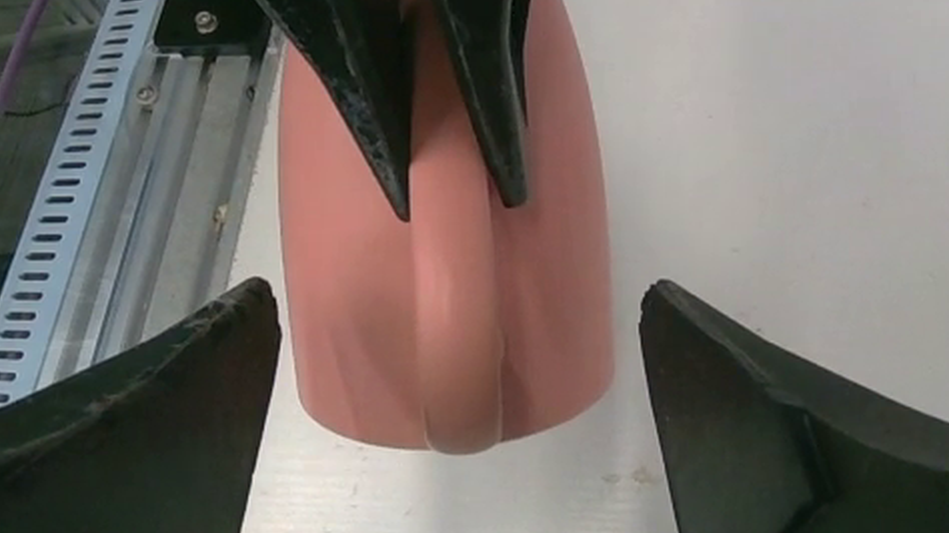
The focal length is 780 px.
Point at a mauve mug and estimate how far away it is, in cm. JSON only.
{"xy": [453, 327], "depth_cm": 12.7}
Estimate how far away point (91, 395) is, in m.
0.09
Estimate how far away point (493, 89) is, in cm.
12.2
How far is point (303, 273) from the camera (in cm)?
17.2
